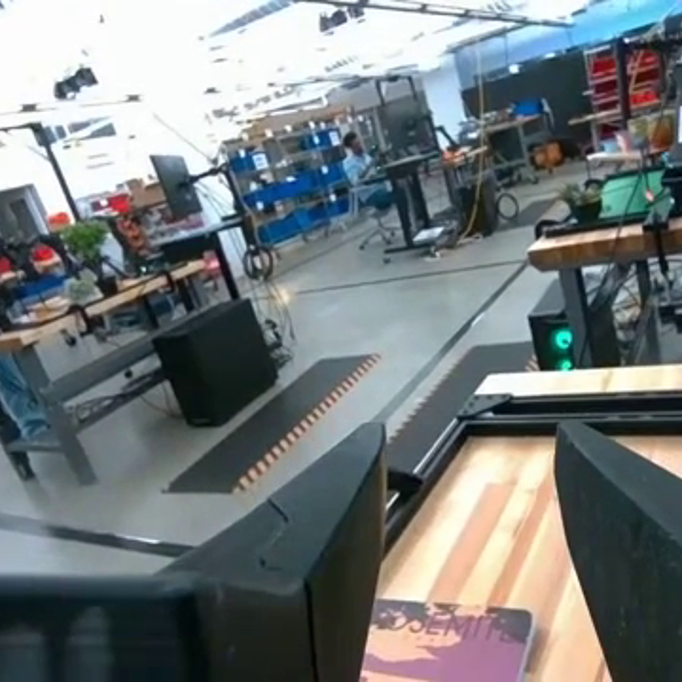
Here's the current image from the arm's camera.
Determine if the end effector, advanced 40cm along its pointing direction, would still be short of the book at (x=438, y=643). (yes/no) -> No
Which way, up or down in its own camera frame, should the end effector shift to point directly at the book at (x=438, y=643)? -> Down
